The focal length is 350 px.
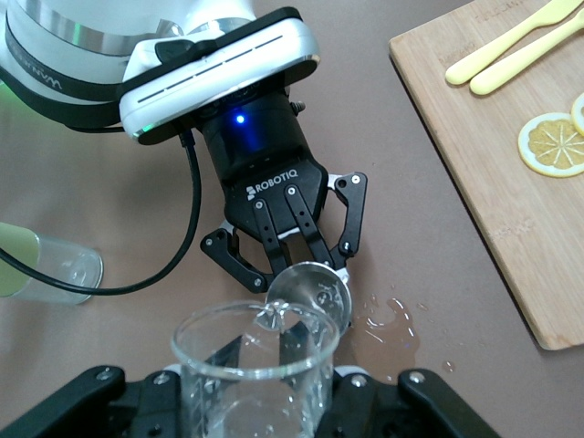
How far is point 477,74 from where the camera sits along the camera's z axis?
0.333 m

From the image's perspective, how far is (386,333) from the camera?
1.017 feet

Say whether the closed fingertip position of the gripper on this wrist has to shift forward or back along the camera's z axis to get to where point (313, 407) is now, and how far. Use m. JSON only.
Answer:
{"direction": "back", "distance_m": 0.069}

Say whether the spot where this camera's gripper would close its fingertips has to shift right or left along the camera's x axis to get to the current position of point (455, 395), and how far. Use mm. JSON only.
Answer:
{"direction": "right", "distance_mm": 57}

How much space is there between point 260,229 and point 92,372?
13.8 cm

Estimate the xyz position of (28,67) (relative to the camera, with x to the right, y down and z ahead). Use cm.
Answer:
(-18.6, -10.8, 24.5)

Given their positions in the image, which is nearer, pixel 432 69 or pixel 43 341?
pixel 432 69

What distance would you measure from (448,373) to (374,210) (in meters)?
0.156

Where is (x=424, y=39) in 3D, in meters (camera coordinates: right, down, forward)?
(0.136, -0.189, 0.367)

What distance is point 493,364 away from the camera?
10.91 inches

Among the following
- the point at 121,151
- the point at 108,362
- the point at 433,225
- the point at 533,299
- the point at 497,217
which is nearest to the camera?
the point at 533,299

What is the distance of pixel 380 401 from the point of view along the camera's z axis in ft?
0.334

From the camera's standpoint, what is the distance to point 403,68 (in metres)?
0.365

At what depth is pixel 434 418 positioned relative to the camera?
0.092m

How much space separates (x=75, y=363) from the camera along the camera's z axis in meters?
0.406

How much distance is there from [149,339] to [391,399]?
347mm

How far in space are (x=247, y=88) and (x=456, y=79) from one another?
23.6cm

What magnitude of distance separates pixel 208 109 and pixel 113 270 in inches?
12.26

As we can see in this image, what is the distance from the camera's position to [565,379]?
26.0cm

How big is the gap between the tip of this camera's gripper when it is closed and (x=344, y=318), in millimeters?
53

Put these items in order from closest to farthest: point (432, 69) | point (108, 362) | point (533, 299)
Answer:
point (533, 299) → point (432, 69) → point (108, 362)

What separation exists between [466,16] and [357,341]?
0.342 metres

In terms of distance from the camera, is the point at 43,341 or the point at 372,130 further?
the point at 43,341

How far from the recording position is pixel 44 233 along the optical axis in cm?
49.0

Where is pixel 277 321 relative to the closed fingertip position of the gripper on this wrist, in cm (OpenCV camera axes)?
(0.2, -0.7, 2.2)

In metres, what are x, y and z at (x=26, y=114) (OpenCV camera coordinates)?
(-0.454, -0.180, 0.593)
